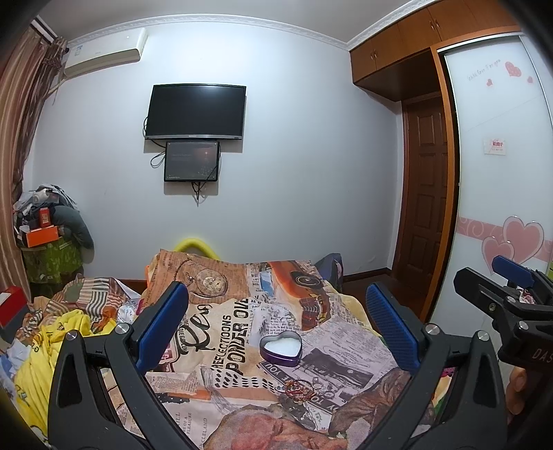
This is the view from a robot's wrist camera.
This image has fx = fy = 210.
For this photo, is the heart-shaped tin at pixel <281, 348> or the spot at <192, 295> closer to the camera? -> heart-shaped tin at pixel <281, 348>
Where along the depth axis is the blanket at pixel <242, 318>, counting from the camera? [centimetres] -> 53.6
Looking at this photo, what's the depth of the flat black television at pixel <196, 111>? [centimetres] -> 130.5
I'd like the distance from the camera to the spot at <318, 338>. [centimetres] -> 49.3
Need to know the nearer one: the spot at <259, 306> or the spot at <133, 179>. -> spot at <259, 306>
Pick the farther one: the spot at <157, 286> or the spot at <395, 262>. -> spot at <395, 262>
